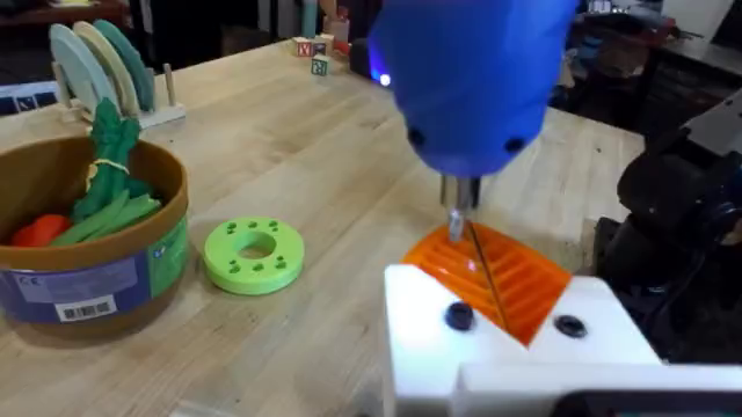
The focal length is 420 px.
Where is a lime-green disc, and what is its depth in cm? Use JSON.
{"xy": [253, 250], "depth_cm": 39.7}
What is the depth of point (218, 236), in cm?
38.1
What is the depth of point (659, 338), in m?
0.36
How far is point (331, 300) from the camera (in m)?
0.37
